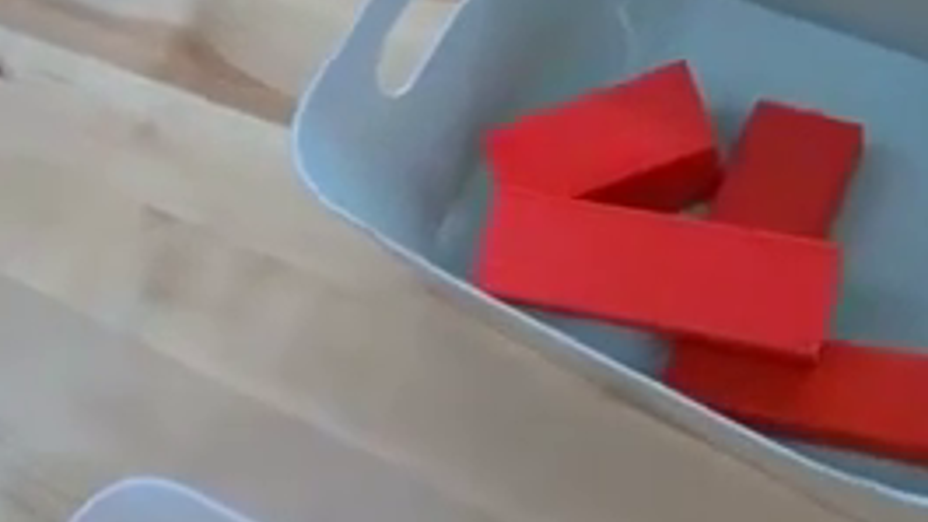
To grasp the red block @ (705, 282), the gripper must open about 3 cm.
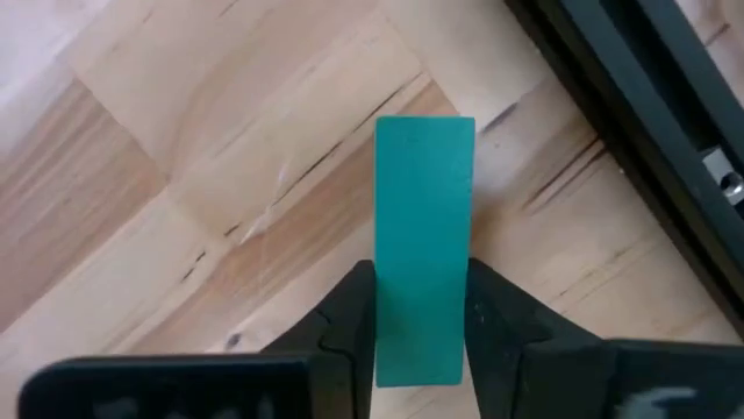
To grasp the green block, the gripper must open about 2 cm.
